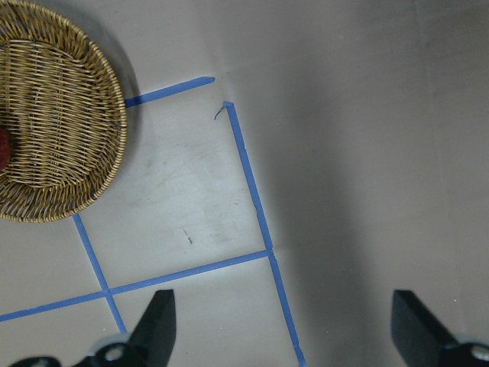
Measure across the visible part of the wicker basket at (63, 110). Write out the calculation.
Actual size ≈ 22.9 cm
Edges: (63, 17), (63, 217)
Apparent size = 217 - 17 = 200 px
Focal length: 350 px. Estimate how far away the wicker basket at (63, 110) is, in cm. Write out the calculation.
Distance = focal length · actual size / apparent size = 350 · 22.9 / 200 = 40.1 cm
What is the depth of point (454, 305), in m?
0.495
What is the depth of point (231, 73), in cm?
42.9
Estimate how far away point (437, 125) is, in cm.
43.8
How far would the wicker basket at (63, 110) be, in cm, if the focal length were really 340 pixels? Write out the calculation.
Distance = focal length · actual size / apparent size = 340 · 22.9 / 200 = 38.9 cm
